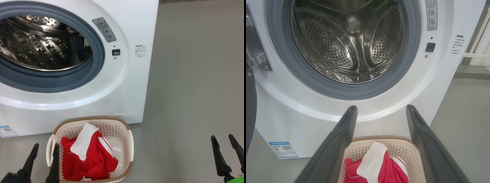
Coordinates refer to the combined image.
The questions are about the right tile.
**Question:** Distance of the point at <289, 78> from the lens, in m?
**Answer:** About 0.333 m.

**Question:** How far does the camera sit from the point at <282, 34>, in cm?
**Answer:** It's 27.4 cm away.

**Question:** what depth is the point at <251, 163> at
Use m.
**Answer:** Its depth is about 0.457 m.

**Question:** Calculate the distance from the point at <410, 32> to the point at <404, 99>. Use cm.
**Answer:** Roughly 19.9 cm.

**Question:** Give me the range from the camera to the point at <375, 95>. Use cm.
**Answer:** 40.1 cm or so.

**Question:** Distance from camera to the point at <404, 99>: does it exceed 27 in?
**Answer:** no

